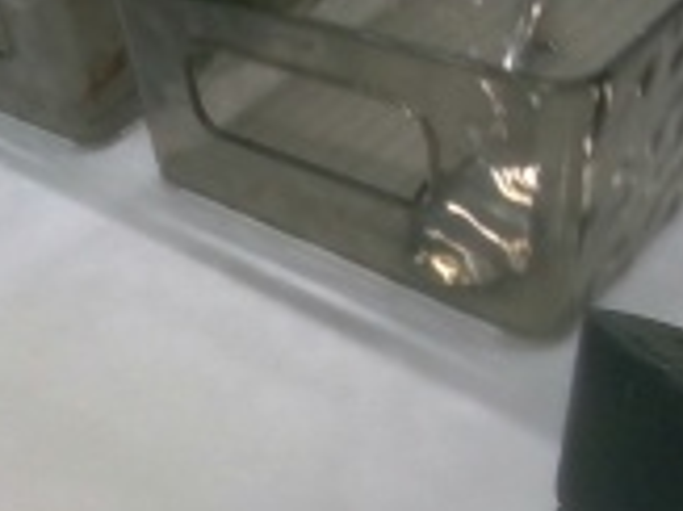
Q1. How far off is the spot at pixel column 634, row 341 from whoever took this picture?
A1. 9.2 centimetres.

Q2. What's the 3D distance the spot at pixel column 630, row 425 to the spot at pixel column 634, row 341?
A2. 0.8 centimetres.

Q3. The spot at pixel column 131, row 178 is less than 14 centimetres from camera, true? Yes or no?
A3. No.

